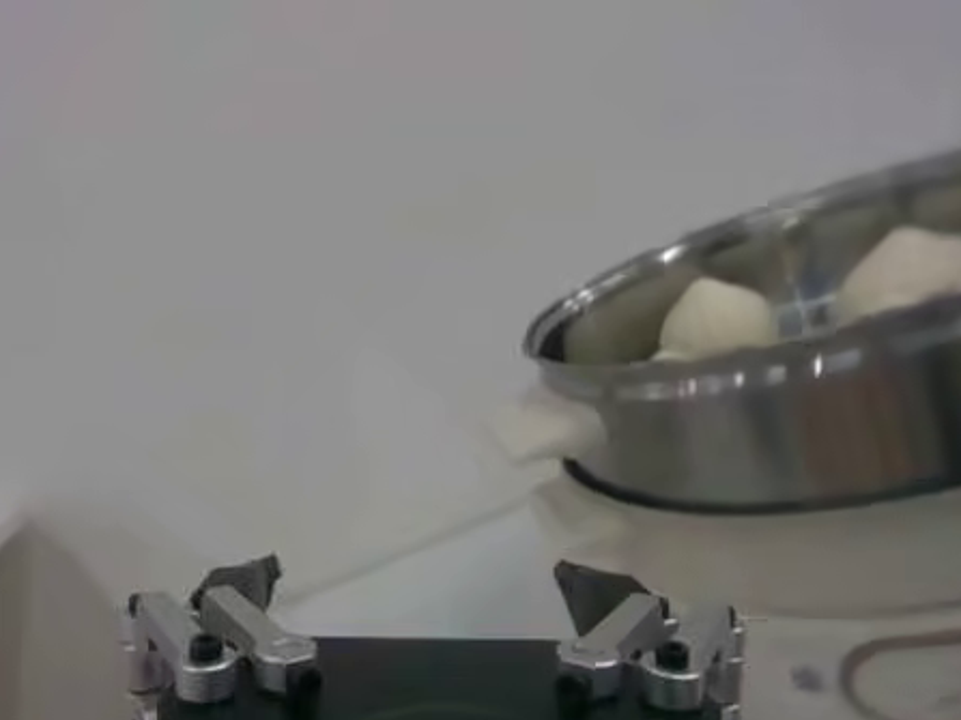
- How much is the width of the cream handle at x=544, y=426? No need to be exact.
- 2 inches
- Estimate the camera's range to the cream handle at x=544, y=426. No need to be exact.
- 14 inches
